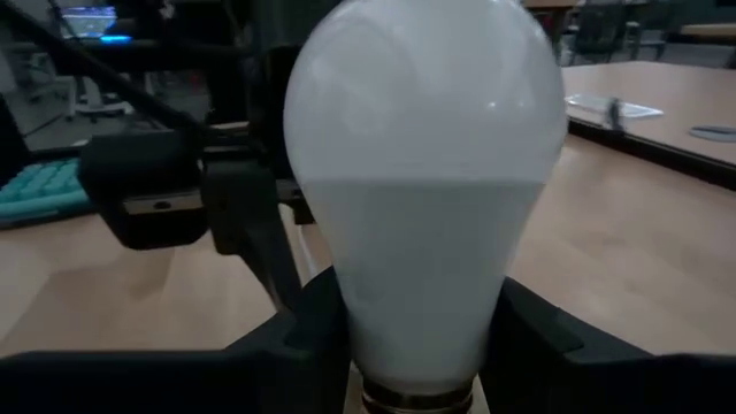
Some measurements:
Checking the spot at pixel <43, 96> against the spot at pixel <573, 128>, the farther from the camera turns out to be the spot at pixel <43, 96>.
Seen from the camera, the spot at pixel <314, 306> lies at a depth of 74 mm.
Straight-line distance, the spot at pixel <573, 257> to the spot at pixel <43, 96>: 4827 mm.
